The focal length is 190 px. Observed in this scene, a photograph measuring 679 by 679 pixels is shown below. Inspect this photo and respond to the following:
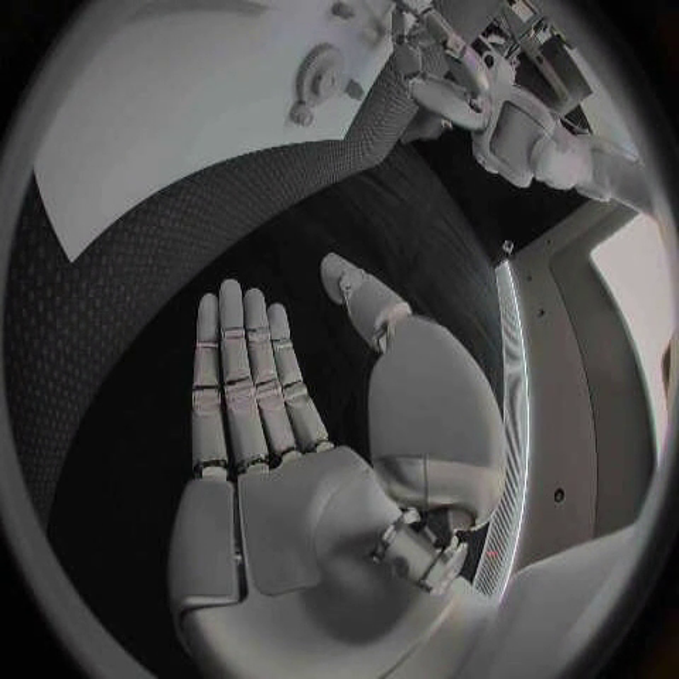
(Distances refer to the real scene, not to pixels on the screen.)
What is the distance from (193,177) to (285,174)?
151mm

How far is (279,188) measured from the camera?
0.249 meters

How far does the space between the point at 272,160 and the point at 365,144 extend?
31.2cm

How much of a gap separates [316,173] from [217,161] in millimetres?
227

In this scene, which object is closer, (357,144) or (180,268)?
(180,268)

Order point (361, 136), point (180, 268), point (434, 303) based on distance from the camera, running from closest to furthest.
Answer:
point (180, 268) < point (361, 136) < point (434, 303)

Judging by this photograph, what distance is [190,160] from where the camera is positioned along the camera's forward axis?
0.100m

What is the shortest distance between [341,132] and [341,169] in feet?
0.433

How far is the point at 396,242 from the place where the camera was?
3.678 ft

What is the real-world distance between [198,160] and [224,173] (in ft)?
0.125

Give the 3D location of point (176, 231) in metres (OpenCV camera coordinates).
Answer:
(-0.153, -0.084, 0.136)

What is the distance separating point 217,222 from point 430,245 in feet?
5.122

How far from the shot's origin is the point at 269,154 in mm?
177

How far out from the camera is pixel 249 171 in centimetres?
17.2

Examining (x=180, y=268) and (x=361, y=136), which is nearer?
(x=180, y=268)

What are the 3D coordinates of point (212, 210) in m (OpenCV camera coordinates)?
(-0.132, -0.113, 0.164)

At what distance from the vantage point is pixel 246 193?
19.4cm

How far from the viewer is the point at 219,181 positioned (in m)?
0.146

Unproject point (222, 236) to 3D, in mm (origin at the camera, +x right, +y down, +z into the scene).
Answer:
(-146, -108, 212)

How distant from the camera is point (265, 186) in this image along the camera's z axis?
215 millimetres

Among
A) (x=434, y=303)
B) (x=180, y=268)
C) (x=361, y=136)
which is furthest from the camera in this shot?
(x=434, y=303)

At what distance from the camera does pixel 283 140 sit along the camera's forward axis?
0.573 feet
